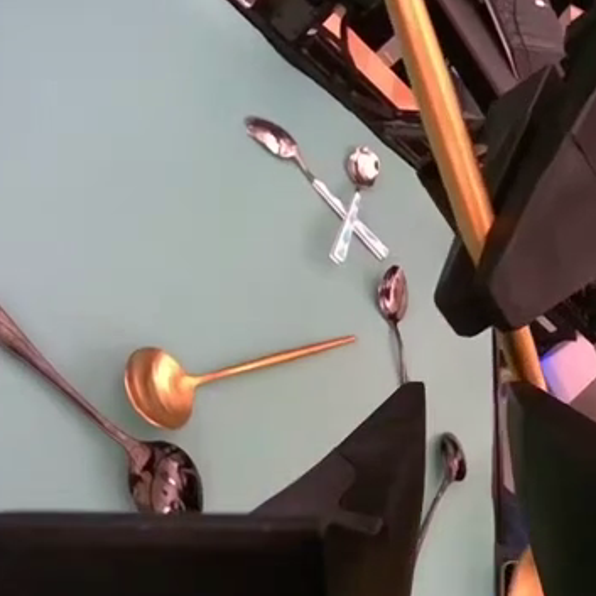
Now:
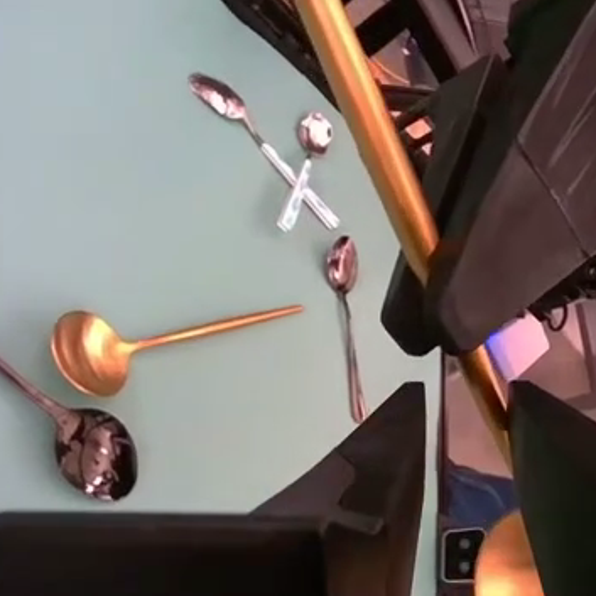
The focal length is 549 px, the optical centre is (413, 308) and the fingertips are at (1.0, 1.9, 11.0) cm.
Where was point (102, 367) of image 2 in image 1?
[169, 400]
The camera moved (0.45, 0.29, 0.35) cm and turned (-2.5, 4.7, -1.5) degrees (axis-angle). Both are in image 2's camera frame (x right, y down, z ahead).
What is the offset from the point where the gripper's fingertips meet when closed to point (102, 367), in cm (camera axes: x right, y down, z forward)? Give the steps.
Match in image 1: (169, 400)
Lens distortion: small, but the shift is too small to rely on once the turn is undone
Depth: about 29.5 cm
Right of the camera: about -16.9 cm
Down from the camera: about 3.2 cm
From the fingertips = (right, down, depth) - fingertips = (-16.9, 3.2, 29.5) - (1.0, 1.9, 11.0) = (-17.9, 1.3, 18.5) cm
Between the fingers? no
